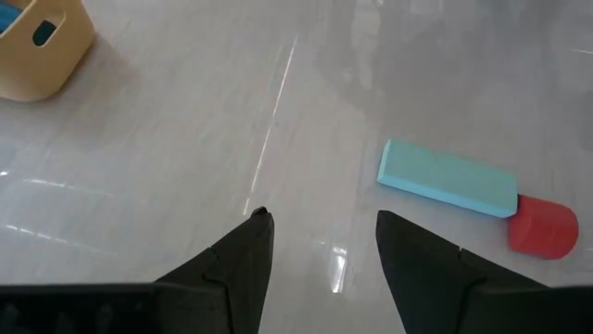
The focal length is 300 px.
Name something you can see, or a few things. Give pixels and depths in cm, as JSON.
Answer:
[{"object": "mint bar", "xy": [447, 178], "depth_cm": 19.9}]

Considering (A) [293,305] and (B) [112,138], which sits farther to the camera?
(B) [112,138]

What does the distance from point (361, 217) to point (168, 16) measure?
0.237 metres

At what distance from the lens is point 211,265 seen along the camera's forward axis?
6.5 cm

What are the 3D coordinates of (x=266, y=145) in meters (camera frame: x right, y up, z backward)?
(-0.024, 0.018, -0.219)

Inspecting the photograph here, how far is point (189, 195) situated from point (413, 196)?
155 mm

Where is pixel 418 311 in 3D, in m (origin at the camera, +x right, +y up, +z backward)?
(0.031, -0.037, -0.077)

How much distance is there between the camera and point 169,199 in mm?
201

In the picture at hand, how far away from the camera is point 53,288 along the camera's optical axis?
3.5 cm

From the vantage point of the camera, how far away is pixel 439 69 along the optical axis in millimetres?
253

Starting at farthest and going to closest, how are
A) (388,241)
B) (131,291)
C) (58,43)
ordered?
1. (58,43)
2. (388,241)
3. (131,291)

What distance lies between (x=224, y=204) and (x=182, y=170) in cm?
3.9

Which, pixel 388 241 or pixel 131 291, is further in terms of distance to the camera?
pixel 388 241

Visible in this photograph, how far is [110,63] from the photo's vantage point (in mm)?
240

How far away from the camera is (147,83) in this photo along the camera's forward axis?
0.768 ft

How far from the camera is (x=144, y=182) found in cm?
20.4

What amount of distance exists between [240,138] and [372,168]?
0.323 ft

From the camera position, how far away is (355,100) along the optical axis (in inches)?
9.35
